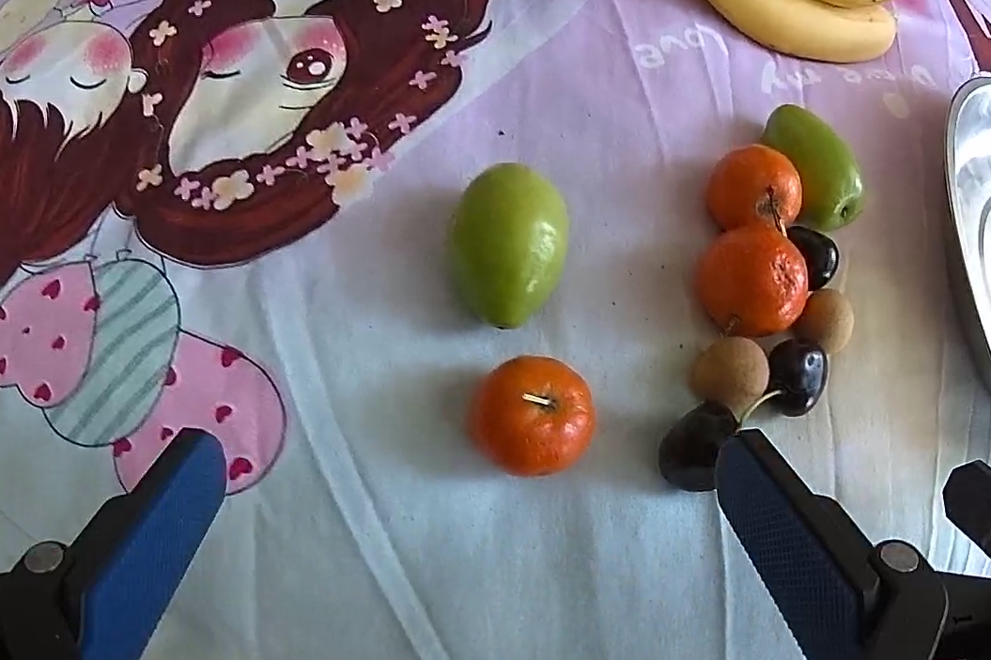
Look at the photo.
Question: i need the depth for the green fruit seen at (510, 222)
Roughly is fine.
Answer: Around 7 inches

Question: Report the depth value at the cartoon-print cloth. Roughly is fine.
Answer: Around 8 inches

